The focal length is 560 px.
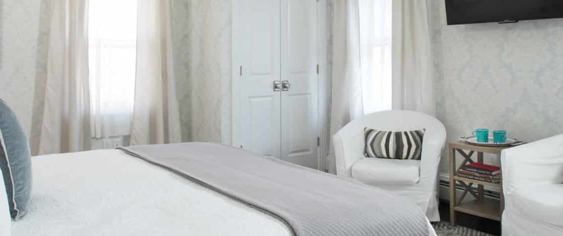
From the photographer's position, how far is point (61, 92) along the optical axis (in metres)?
4.59

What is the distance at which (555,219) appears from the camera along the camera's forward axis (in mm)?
2710

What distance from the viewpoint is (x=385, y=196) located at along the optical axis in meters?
2.04

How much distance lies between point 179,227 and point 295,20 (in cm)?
364

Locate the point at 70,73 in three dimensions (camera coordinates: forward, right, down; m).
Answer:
(4.58, -1.72, -0.36)

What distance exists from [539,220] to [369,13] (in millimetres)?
2491

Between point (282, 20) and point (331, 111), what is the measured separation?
3.14 ft

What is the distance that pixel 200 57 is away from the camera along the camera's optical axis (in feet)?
16.8

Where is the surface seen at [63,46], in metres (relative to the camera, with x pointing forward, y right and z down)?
(4.55, -1.76, -0.58)

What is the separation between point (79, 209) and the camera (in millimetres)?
1935

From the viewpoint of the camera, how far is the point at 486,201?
3.87 m

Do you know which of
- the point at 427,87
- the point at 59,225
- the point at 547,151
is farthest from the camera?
the point at 427,87

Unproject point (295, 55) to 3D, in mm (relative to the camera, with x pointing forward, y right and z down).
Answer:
(5141, 129, -571)

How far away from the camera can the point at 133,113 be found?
490 cm

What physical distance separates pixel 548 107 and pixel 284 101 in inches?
88.7

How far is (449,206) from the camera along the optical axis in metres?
4.09

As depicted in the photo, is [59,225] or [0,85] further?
[0,85]

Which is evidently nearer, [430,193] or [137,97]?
[430,193]

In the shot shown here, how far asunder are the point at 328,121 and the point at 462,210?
1.94 m

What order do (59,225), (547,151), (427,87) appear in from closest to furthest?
(59,225), (547,151), (427,87)

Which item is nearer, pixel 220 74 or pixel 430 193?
pixel 430 193

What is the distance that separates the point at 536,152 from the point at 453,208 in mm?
740

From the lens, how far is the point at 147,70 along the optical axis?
4.90 meters
